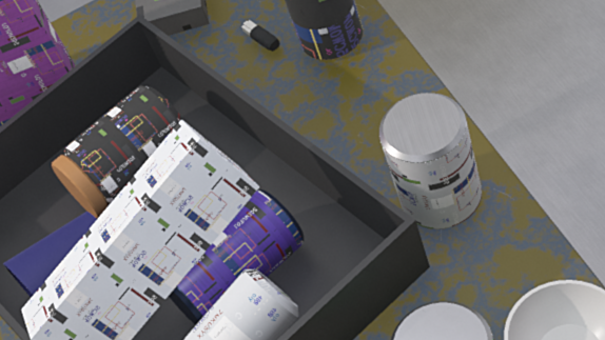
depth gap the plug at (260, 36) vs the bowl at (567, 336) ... 10.7in.
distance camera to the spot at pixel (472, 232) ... 44.1in.
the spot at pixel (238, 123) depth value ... 49.2in.
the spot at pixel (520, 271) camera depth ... 42.8in.
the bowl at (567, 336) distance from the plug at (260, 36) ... 18.4in.
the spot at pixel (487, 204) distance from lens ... 44.7in.
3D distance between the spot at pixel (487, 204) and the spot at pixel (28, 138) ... 18.1in.
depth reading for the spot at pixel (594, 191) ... 76.2in.
